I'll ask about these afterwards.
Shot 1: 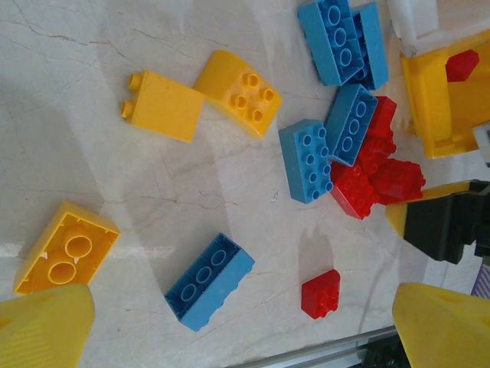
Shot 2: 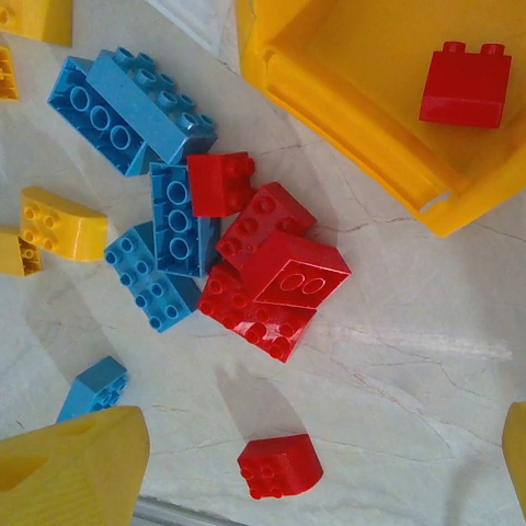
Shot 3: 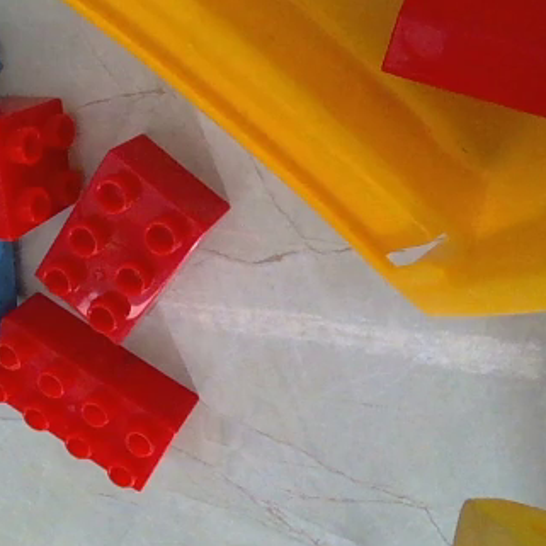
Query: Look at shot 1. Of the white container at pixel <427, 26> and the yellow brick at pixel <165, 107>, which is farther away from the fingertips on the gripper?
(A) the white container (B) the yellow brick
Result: (A) the white container
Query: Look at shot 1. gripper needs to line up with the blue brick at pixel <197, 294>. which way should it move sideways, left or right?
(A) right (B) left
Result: (B) left
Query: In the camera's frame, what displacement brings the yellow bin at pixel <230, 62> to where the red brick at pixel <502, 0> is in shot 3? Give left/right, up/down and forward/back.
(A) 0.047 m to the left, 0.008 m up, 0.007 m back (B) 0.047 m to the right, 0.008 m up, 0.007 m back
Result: (B) 0.047 m to the right, 0.008 m up, 0.007 m back
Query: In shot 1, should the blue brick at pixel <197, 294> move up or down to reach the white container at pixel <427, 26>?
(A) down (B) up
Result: (B) up
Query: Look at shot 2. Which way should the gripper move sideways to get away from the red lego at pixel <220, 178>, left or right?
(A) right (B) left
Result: (A) right
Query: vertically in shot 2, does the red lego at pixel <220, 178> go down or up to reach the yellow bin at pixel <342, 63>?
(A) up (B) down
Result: (A) up
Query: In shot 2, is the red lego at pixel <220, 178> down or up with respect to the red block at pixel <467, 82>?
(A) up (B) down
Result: (B) down
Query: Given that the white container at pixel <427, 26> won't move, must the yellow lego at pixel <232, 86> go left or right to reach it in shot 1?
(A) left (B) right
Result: (B) right
